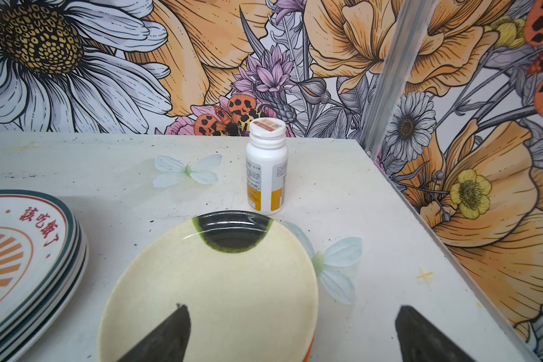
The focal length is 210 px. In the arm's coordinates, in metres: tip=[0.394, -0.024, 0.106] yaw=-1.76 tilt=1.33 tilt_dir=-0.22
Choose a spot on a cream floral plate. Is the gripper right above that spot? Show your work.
Cream floral plate: at (230, 264)
Spot straight below the gripper: (282, 361)
Gap right in the image ≈ -0.049 m
Gap up in the image ≈ 0.070 m
Image right, in the arm's axes = (cos(yaw), sin(yaw)) = (cos(-1.76), sin(-1.76)) = (-0.188, -0.982)
Image up, in the arm's axes = (-sin(yaw), cos(yaw)) = (0.982, -0.188)
Move = gap right × image right + gap up × image up = -0.049 × (-0.188, -0.982) + 0.070 × (0.982, -0.188) = (0.078, 0.035) m
Target = tip + move = (0.394, -0.024) + (0.078, 0.035) = (0.472, 0.011) m
Distance to move = √(0.078² + 0.035²) = 0.085 m
Lined up (within 0.02 m)? 0.085 ≥ 0.02, so no
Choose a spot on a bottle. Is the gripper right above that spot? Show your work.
Bottle: at (267, 147)
Spot straight below the gripper: (282, 361)
Gap right in the image ≈ -0.024 m
Gap up in the image ≈ 0.164 m
Image right, in the arm's axes = (cos(yaw), sin(yaw)) = (cos(-1.76), sin(-1.76)) = (-0.188, -0.982)
Image up, in the arm's axes = (-sin(yaw), cos(yaw)) = (0.982, -0.188)
Move = gap right × image right + gap up × image up = -0.024 × (-0.188, -0.982) + 0.164 × (0.982, -0.188) = (0.166, -0.007) m
Target = tip + move = (0.394, -0.024) + (0.166, -0.007) = (0.560, -0.031) m
Distance to move = √(0.166² + (-0.007)²) = 0.166 m
Lined up (within 0.02 m)? 0.166 ≥ 0.02, so no
